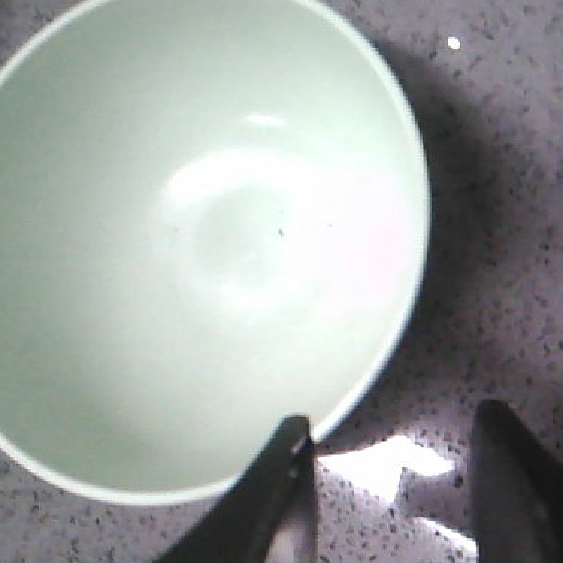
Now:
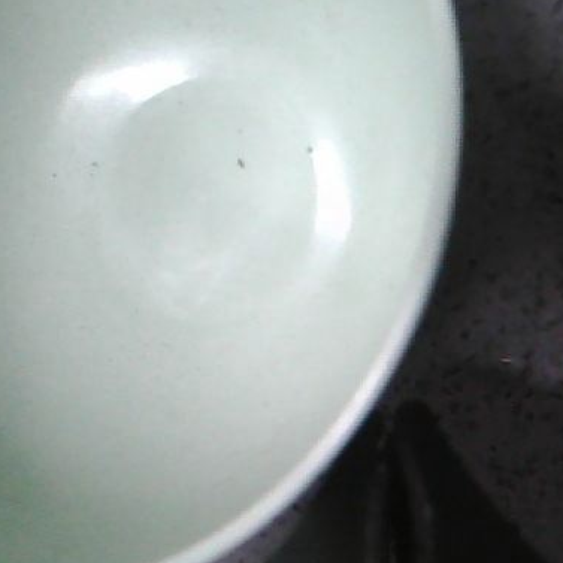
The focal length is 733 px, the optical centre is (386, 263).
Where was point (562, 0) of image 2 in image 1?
[499, 134]
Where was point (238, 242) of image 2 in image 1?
[276, 286]
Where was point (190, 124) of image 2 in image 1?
[245, 204]
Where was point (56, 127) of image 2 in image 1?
[152, 203]
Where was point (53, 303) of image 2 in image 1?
[145, 325]
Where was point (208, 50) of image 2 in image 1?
[261, 155]
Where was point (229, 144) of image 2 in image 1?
[272, 219]
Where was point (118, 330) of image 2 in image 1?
[190, 345]
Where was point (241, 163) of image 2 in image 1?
[281, 233]
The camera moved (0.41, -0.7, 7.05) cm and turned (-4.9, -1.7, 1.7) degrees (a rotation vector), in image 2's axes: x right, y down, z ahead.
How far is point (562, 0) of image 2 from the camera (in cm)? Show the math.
Match in image 1: (499, 134)
Lens distortion: small
Corrected for the turn = (499, 134) rotated by (4.9, 1.7, -1.7) degrees = (519, 64)
Parallax in y = 64 - 0 = 64 px
Pixels from centre = 64 - 263 = -199 px
Depth = (focal length × move down - pixels from centre × move ahead) / parallax = (733 × (-0.7) - (-199) × 7.05) / 64 = (-513.1 - (-1402.95)) / 64 = 889.85 / 64 = 13.9 cm
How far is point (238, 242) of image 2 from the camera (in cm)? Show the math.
Match in image 1: (276, 286)
Lens distortion: small
Corrected for the turn = (276, 286) rotated by (4.9, 1.7, -1.7) degrees = (298, 226)
Parallax in x = 298 - 238 = 60 px
Pixels from centre = 298 - 386 = -88 px
Depth = (focal length × move right - pixels from centre × move ahead) / parallax = (733 × 0.41 - (-88) × 7.05) / 60 = (300.53 - (-620.4)) / 60 = 920.93 / 60 = 15.3 cm
